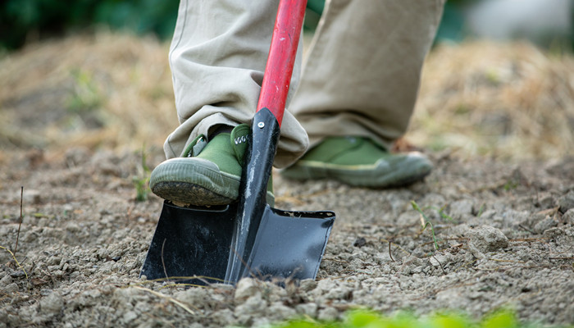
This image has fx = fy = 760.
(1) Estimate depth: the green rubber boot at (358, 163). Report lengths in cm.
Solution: 133.9cm
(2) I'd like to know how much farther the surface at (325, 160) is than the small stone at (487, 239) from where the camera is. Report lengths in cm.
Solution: 42.3cm
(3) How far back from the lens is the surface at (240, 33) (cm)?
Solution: 99.9cm
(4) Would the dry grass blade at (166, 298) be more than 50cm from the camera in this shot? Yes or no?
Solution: yes
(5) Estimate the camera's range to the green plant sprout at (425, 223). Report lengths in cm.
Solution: 107.8cm
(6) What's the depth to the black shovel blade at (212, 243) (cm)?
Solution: 94.7cm
